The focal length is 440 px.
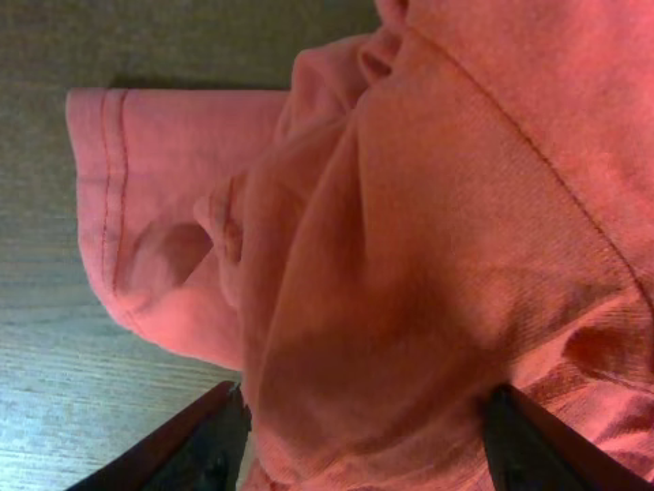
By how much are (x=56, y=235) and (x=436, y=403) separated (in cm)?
17.1

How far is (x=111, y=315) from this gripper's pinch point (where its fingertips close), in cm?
12.8

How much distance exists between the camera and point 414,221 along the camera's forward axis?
85 mm

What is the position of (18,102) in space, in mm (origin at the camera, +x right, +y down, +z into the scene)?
(-122, -57, 185)

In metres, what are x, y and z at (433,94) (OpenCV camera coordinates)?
(0.021, -0.030, 0.086)

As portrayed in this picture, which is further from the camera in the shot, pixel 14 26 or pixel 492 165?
pixel 14 26

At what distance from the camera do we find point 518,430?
0.07m

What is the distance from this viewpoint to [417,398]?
0.09m

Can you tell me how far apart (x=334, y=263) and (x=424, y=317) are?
0.070ft

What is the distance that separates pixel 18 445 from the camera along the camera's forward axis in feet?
0.65

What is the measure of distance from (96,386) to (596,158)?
0.658ft

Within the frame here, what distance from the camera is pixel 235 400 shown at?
9.2 cm

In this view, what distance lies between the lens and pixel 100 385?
193mm

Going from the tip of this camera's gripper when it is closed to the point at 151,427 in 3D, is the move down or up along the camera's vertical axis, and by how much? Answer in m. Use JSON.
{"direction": "down", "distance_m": 0.042}

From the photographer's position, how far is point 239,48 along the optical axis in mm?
176

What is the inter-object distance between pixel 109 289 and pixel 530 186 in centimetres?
15.5

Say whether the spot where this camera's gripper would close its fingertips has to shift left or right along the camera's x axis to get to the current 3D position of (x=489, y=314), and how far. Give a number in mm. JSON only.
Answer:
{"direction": "right", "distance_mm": 23}

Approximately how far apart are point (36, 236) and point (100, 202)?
35 millimetres

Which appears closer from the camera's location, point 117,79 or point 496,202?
point 496,202

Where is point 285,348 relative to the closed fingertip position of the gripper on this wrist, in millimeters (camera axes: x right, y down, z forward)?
(-17, -12, 2)

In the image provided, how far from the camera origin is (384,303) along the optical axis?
3.48 inches

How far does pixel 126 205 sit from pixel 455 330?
0.470ft

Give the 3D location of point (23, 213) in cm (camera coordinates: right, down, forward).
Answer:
(-12.2, -1.3, 18.9)

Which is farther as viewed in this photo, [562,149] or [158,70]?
[158,70]

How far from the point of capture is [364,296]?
0.09 metres
